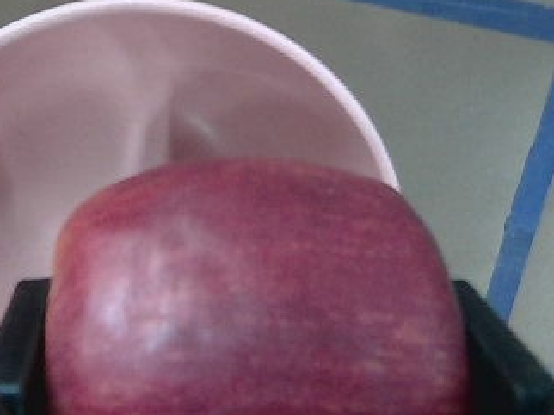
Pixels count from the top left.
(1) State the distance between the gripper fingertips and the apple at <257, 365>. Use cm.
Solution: 4.1
